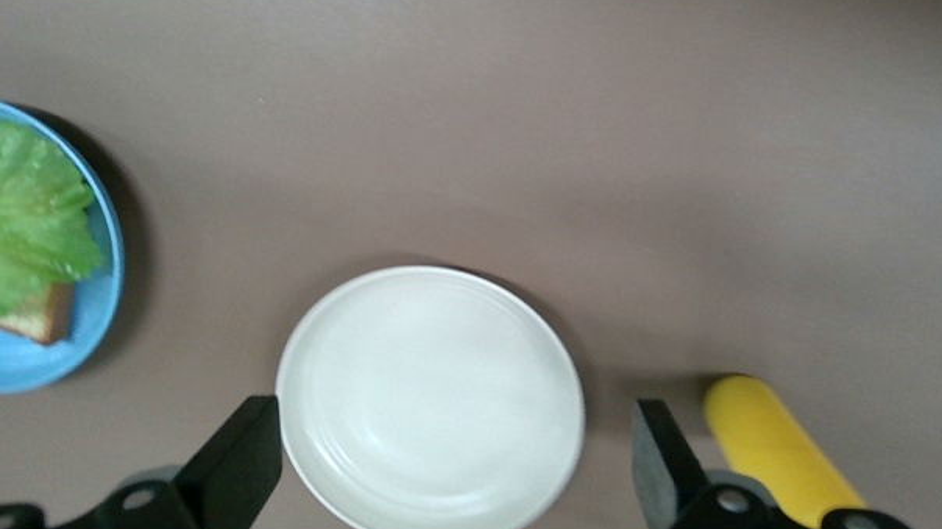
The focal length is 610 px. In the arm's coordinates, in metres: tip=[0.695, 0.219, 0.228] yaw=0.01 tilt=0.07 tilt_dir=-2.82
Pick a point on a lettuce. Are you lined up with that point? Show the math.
Lettuce: at (47, 244)
Going straight down, the gripper lands at: (504, 237)
Gap right in the picture ≈ -0.285 m
Gap up in the picture ≈ 0.003 m
Picture right, in the arm's axes = (cos(yaw), sin(yaw)) = (cos(0.01), sin(0.01)) = (1.000, 0.010)
Picture up, in the arm's axes = (-sin(yaw), cos(yaw)) = (-0.010, 1.000)
Move = gap right × picture right + gap up × picture up = -0.285 × (1.000, 0.010) + 0.003 × (-0.010, 1.000) = (-0.285, 0.000) m
Goal = tip + move = (0.695, 0.219) + (-0.285, 0.000) = (0.410, 0.219) m
Distance to move = √((-0.285)² + 0.000²) = 0.285 m
Lined up (within 0.02 m)? 0.285 ≥ 0.02, so no
